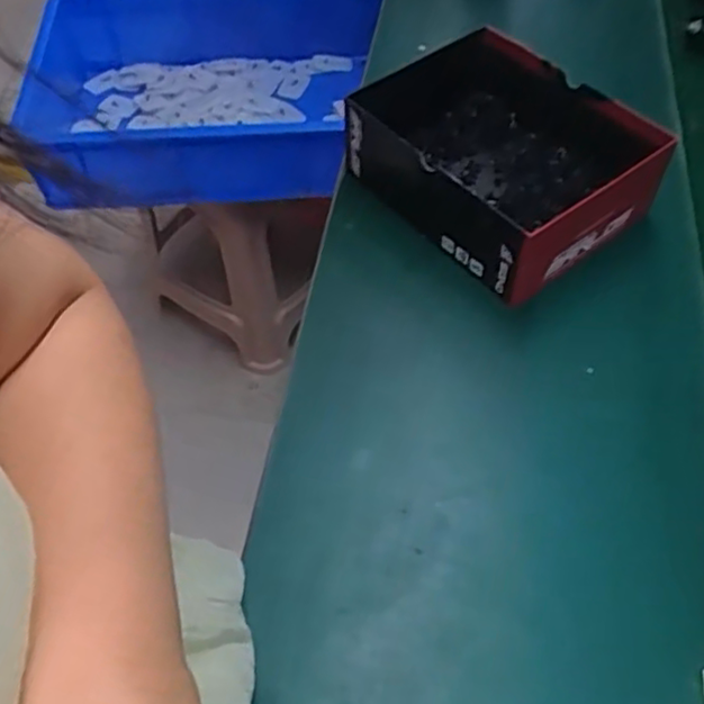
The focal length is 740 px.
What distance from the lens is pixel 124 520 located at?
22.4 cm

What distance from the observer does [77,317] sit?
28.9 cm

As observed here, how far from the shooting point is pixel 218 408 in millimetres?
1524

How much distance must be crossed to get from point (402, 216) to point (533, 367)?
214 mm

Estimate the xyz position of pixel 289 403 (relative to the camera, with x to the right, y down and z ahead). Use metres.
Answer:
(-0.050, 0.041, 0.595)

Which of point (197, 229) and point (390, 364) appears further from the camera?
point (197, 229)

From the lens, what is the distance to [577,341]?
0.635 metres

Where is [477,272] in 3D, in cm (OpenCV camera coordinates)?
(11.3, -7.2, 67.1)

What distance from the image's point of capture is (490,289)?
2.196 ft

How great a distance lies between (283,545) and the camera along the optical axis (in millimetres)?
526

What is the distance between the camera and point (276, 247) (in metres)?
1.735

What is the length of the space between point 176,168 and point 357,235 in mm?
520

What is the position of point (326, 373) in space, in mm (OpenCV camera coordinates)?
(-21, 18, 613)

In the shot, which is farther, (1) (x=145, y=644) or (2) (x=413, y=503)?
(2) (x=413, y=503)

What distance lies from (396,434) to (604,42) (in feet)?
2.622

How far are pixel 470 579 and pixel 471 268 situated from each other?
284 mm

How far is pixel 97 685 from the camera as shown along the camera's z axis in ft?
0.585

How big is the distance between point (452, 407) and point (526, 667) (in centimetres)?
20.1

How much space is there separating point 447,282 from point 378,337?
91 mm

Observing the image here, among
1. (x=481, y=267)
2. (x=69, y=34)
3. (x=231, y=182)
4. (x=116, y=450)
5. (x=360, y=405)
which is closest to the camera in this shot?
(x=116, y=450)

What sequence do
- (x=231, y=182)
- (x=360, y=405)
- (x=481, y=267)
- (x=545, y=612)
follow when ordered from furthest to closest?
1. (x=231, y=182)
2. (x=481, y=267)
3. (x=360, y=405)
4. (x=545, y=612)

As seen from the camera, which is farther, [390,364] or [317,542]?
[390,364]

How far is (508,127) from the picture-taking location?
800 mm
